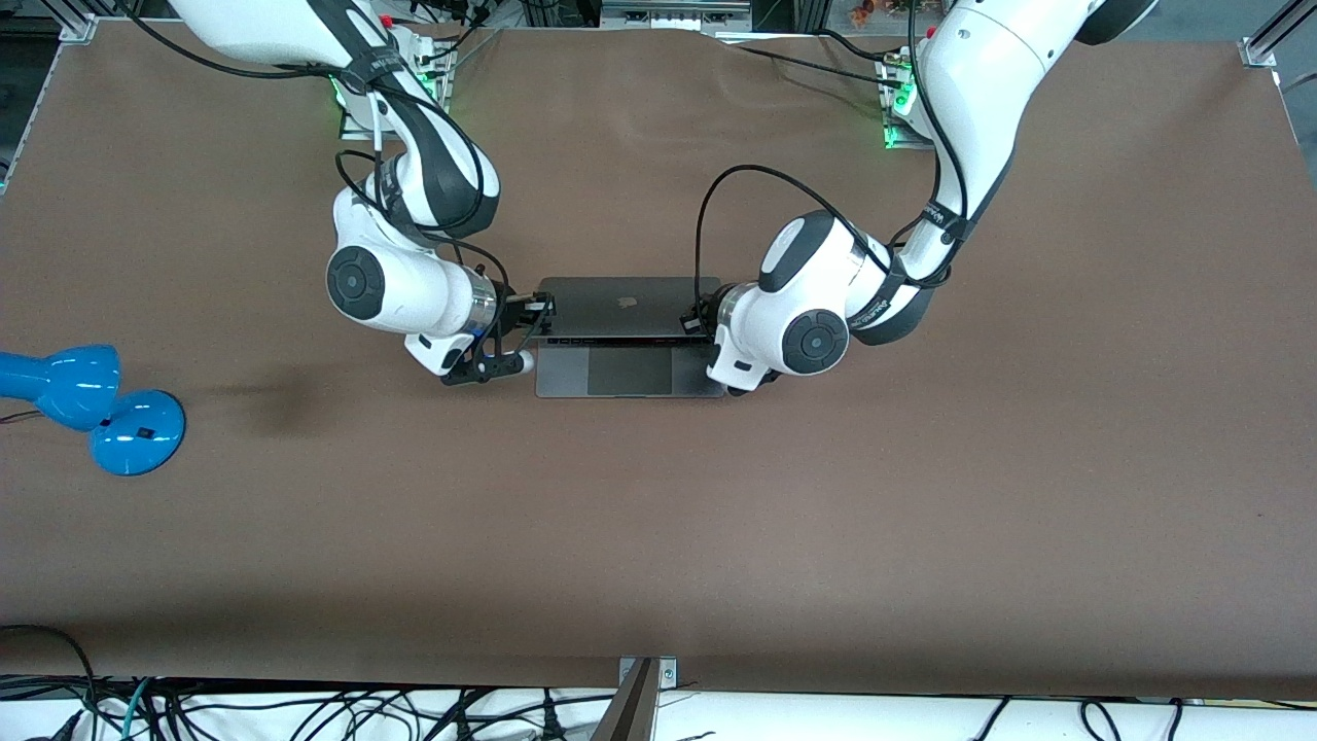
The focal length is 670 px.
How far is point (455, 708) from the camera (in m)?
0.928
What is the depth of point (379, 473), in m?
1.050
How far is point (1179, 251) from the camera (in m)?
1.173
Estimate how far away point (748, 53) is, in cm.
127.7
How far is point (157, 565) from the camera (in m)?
1.011
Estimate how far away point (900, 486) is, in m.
1.043
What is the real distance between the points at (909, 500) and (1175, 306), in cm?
59.6
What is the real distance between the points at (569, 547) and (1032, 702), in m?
0.704
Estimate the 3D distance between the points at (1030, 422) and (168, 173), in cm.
156.9
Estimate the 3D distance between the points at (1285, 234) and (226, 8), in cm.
160.8
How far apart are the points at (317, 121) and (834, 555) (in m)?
1.196
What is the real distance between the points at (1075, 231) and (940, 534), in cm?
60.9
